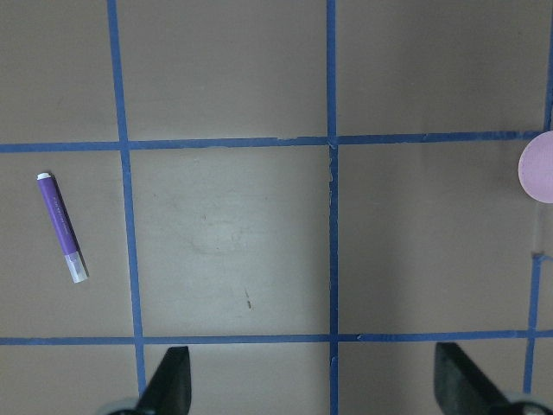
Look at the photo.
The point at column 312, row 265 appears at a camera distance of 18.9 inches.
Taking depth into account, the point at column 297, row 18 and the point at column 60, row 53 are 10.6 inches apart.
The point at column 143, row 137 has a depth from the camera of 18.2 inches.
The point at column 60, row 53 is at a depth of 17.7 inches.
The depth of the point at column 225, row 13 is 17.3 inches.
